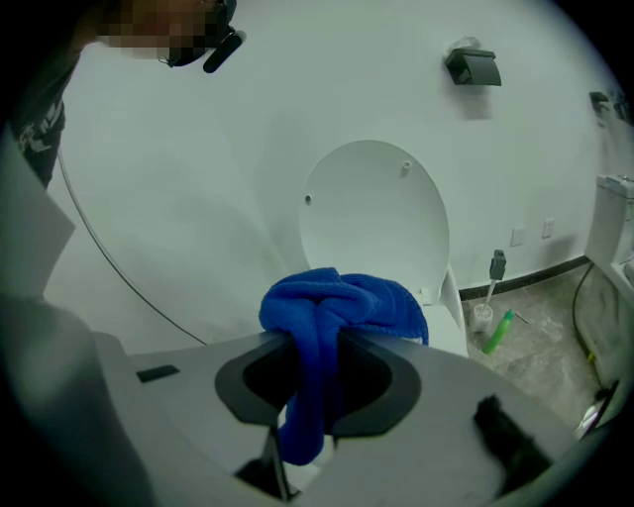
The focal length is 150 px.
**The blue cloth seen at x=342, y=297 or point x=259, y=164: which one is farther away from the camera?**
Of the blue cloth seen at x=342, y=297 and point x=259, y=164, the more distant from the viewpoint is point x=259, y=164.

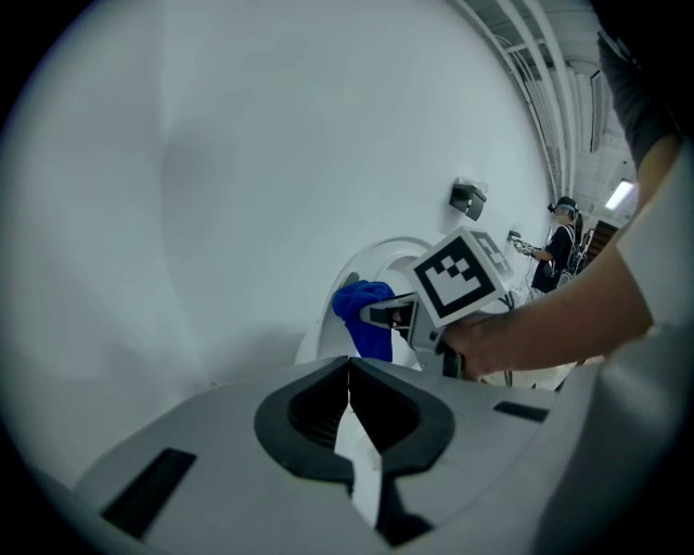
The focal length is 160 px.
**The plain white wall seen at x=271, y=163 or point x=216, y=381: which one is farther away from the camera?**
Of the plain white wall seen at x=271, y=163 and point x=216, y=381, the more distant from the viewpoint is point x=216, y=381.

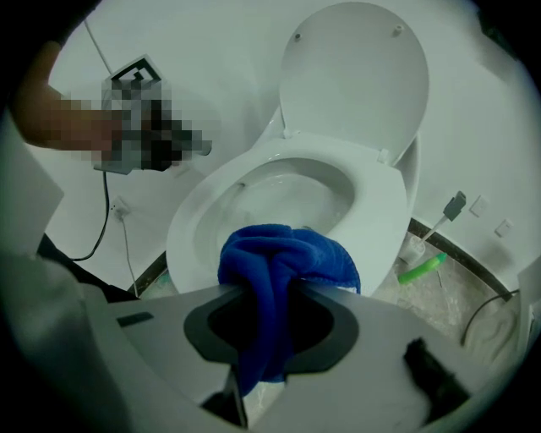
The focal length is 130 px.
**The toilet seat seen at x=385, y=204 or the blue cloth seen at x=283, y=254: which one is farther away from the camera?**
Of the toilet seat seen at x=385, y=204 and the blue cloth seen at x=283, y=254, the more distant from the viewpoint is the toilet seat.

